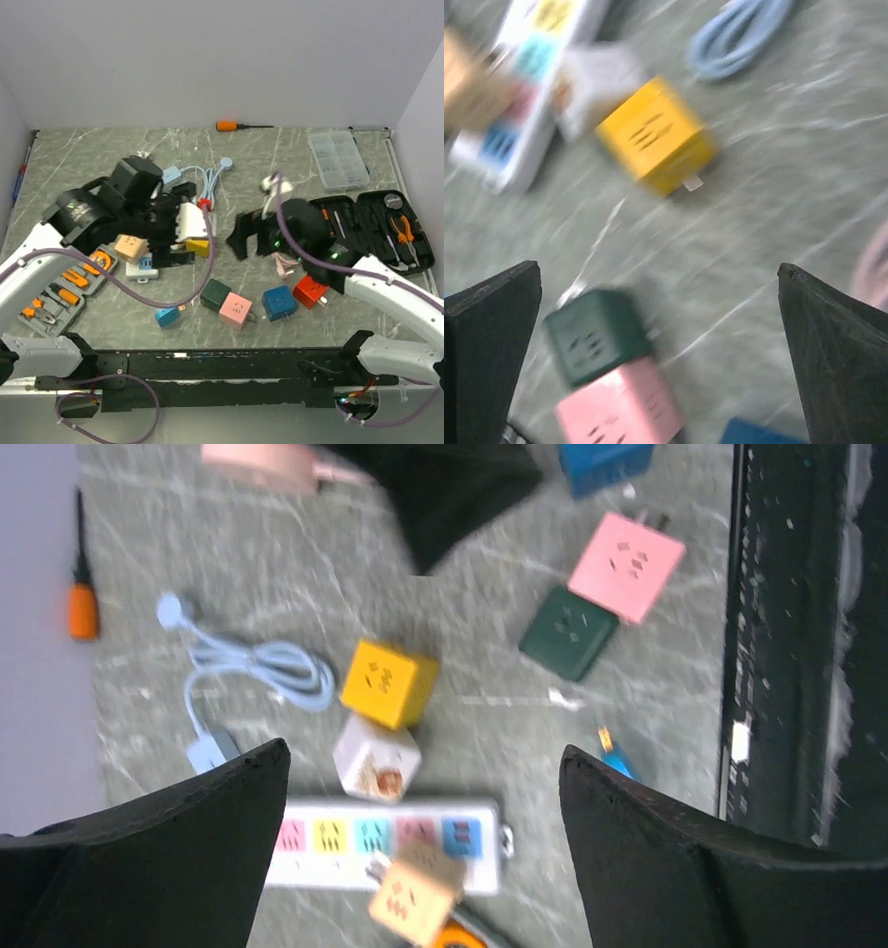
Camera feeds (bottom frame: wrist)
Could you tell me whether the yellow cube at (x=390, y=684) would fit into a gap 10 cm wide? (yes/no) yes
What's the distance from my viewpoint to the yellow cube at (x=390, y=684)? approx. 37.8 cm
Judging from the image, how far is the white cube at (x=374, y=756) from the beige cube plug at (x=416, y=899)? approx. 11.6 cm
